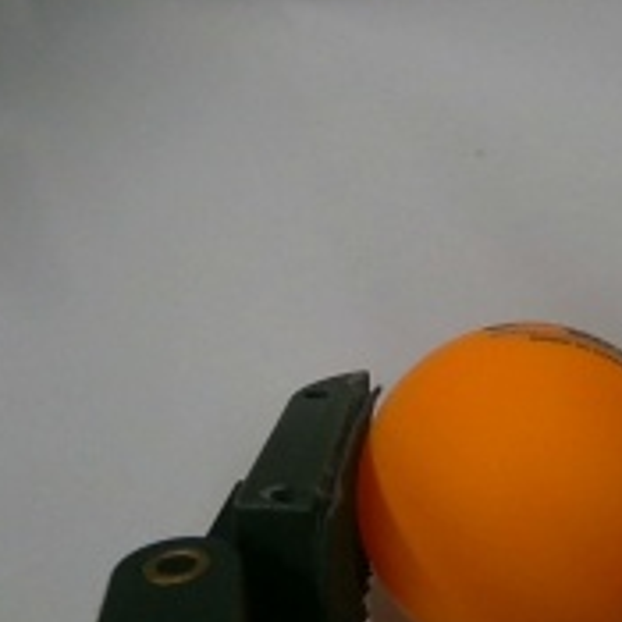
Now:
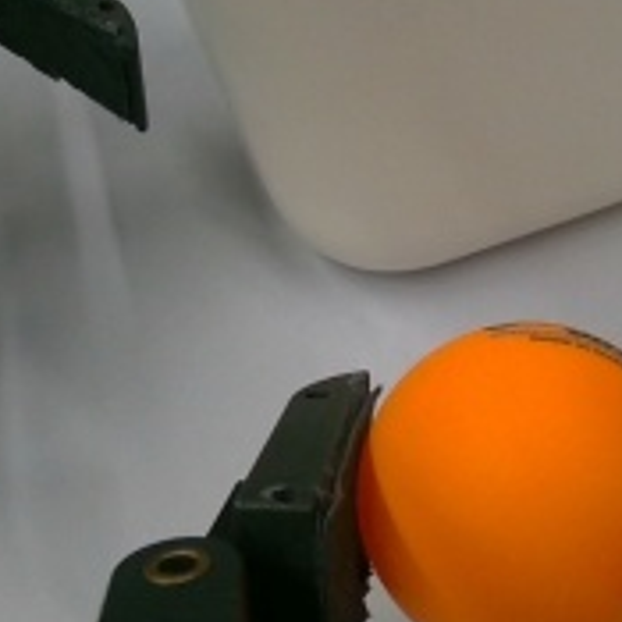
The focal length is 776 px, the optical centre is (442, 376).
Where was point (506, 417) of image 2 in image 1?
moved
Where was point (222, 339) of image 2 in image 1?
[133, 37]
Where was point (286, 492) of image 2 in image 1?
on the gripper
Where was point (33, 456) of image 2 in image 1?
out of view
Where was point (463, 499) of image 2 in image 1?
moved
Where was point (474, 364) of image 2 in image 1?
moved
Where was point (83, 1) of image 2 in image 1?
out of view
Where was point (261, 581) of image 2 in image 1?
on the gripper
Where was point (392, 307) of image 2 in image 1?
out of view
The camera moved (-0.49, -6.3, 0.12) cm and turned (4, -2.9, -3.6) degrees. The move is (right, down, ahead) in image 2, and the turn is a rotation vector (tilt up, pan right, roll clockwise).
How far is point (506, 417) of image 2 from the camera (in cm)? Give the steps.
In image 1: it moved, so can't triangulate
Depth ≈ 6.7 cm
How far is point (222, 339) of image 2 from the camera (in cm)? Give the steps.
In image 1: (133, 37)
Lens distortion: small
With the camera's turn undone = (133, 37) rotated by (-4, 2.9, 3.6) degrees = (205, 88)
Parallax in y = 88 − 339 = -251 px
Pixels from centre = 88 − 376 = -288 px
Depth = (focal length × move down − pixels from centre × move ahead) ÷ parallax = (776 × (-6.3) − (-288) × 0.12) ÷ (-251) = (-4888.8 − (-34.56)) ÷ (-251) = -4854.24 ÷ (-251) = 19.3 cm
